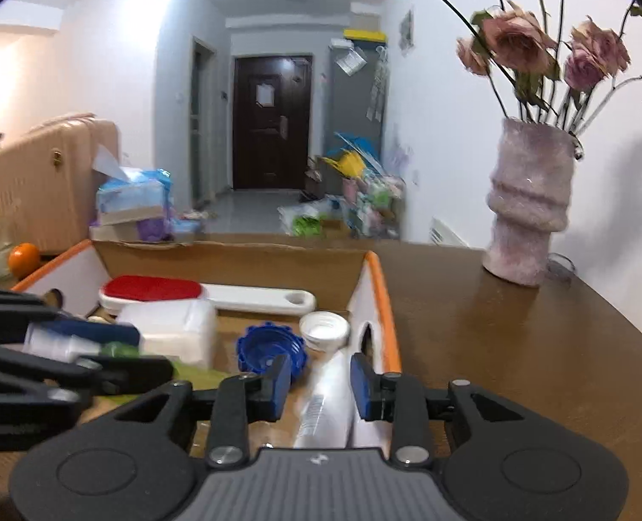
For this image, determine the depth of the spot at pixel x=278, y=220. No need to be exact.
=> 335 centimetres
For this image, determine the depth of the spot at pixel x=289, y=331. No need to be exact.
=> 25 centimetres
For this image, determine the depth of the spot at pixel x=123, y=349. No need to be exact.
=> 14 centimetres
